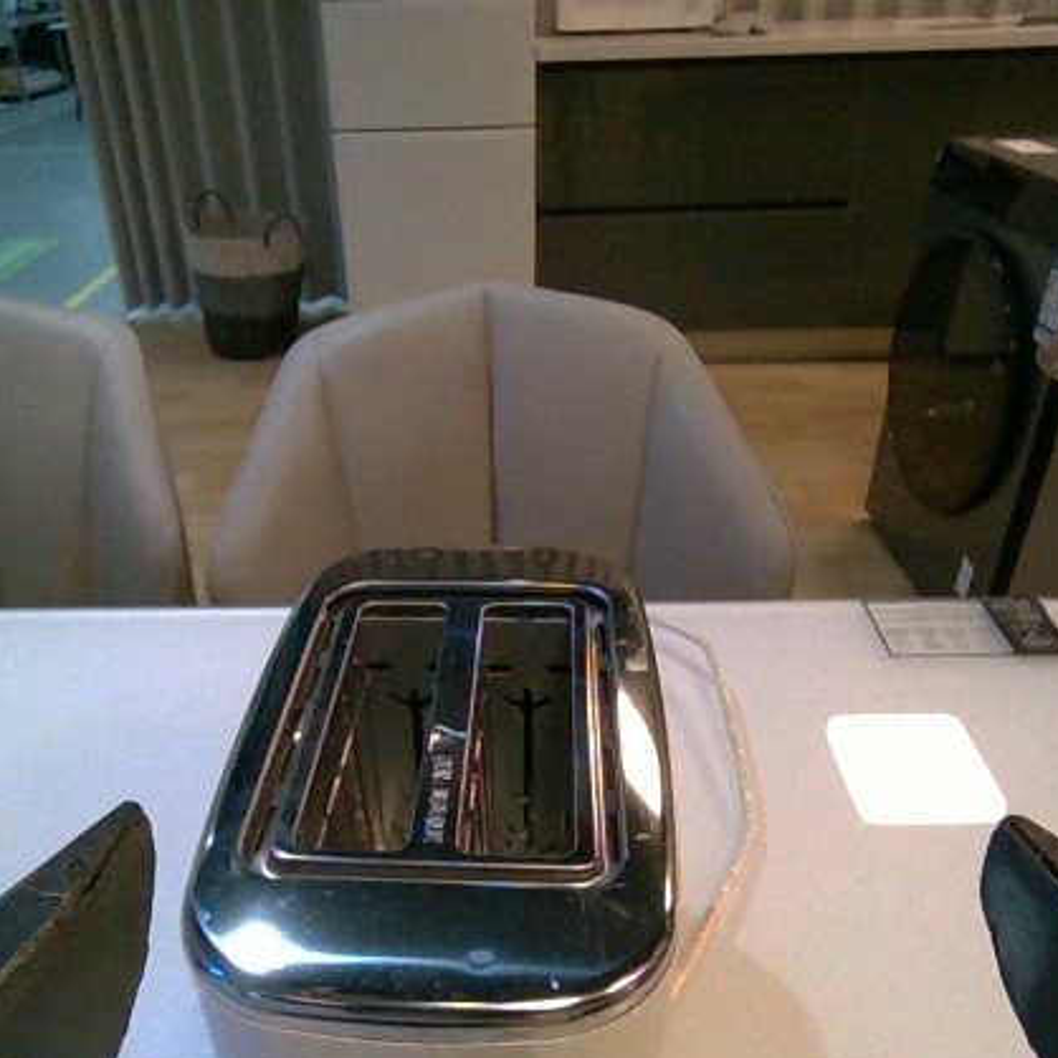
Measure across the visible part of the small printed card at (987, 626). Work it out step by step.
Physical size: about 13.6 cm
Edge pixels: (874, 626), (1056, 626)
Size in the image = 1056 - 874 = 182 px
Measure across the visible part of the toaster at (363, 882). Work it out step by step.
Physical size: about 14.7 cm
Edge pixels: (191, 882), (674, 882)
Size in the image = 674 - 191 = 483 px
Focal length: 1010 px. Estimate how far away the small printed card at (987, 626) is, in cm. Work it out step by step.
Distance = focal length * physical size / size in the image = 1010 * 13.6 / 182 = 75.5 cm
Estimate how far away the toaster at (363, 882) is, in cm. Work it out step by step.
Distance = focal length * physical size / size in the image = 1010 * 14.7 / 483 = 30.7 cm
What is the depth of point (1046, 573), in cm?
168.7
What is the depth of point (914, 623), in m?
0.754
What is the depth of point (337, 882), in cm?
30.2
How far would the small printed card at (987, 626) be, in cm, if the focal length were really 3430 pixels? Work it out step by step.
Distance = focal length * physical size / size in the image = 3430 * 13.6 / 182 = 256.3 cm
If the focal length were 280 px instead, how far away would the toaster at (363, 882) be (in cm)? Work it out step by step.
Distance = focal length * physical size / size in the image = 280 * 14.7 / 483 = 8.5 cm
